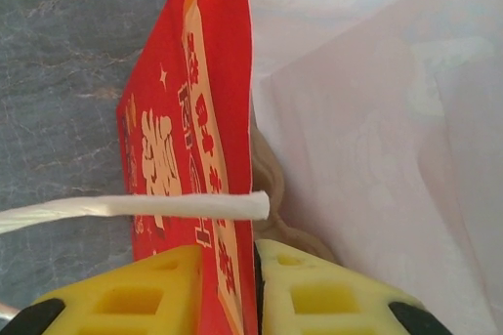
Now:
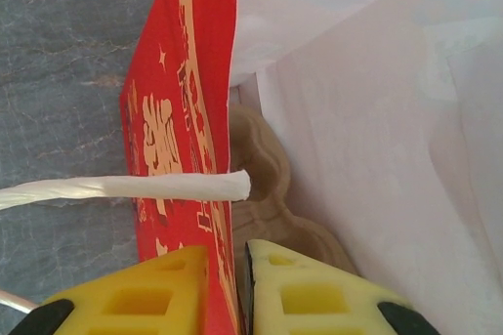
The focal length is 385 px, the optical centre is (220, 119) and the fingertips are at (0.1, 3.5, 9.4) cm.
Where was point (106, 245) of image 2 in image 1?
[103, 256]
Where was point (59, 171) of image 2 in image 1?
[56, 182]
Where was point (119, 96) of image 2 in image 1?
[116, 108]
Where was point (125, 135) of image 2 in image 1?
[122, 146]
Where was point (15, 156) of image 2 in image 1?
[13, 168]
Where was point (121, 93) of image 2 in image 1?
[118, 105]
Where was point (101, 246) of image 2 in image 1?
[97, 257]
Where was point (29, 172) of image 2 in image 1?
[27, 183]
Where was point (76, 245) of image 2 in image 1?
[73, 256]
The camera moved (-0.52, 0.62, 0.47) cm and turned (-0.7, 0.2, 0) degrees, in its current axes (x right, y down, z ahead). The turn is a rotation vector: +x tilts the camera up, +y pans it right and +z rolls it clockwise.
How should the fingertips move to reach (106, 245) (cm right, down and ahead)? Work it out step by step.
Match in image 1: (103, 256)
Lens distortion: small
Without the rotation = (103, 256) rotated by (0.7, -0.2, 0) degrees = (102, 251)
Disparity in y = 251 − 245 = 6 px, too small to triangulate
Estimated depth ≈ 31.0 cm
Right of the camera = (x − centre x) × depth ÷ focal length = (106 − 220) × 31.0 ÷ 385 = -9.2 cm
Down from the camera = (y − centre y) × depth ÷ focal length = (245 − 119) × 31.0 ÷ 385 = 10.1 cm
Offset = (right, down, depth) − fingertips = (-9.2, 10.1, 31.0) − (0.1, 3.5, 9.4) = (-9.3, 6.6, 21.6) cm
Between the fingers? no
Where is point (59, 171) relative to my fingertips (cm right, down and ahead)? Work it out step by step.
Match in image 1: (56, 182)
Lens distortion: small
Without the rotation = (56, 182) rotated by (0.7, -0.2, 0) degrees = (55, 177)
Disparity in y = 177 − 171 = 6 px, too small to triangulate
Estimated depth ≈ 30.8 cm
Right of the camera = (x − centre x) × depth ÷ focal length = (59 − 220) × 30.8 ÷ 385 = -12.9 cm
Down from the camera = (y − centre y) × depth ÷ focal length = (171 − 119) × 30.8 ÷ 385 = 4.2 cm
Offset = (right, down, depth) − fingertips = (-12.9, 4.2, 30.8) − (0.1, 3.5, 9.4) = (-13.0, 0.7, 21.4) cm
Between the fingers? no
